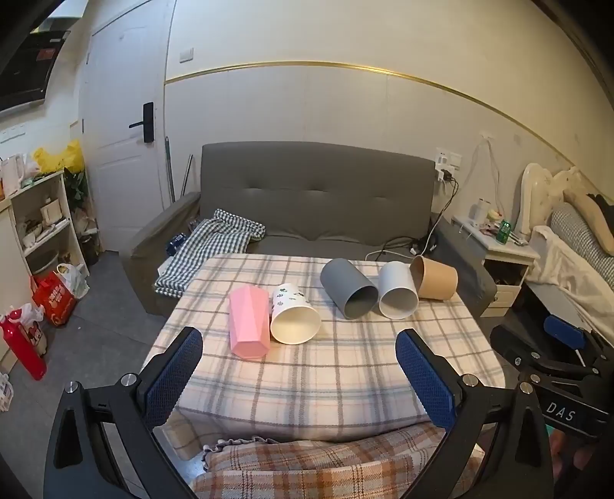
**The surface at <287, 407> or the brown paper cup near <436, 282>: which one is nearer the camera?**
surface at <287, 407>

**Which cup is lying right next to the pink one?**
The white patterned cup is next to the pink one.

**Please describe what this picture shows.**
A gripper's two jaws reach towards a table with a plaid cloth and five containers lying on it, with a sofa, a white door and shelves in the room behind.

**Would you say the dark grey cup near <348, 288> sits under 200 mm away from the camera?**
No

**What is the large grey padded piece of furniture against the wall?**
A sofa

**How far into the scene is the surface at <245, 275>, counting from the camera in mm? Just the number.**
491

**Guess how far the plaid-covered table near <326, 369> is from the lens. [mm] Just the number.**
304

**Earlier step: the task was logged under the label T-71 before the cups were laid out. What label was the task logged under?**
T-71

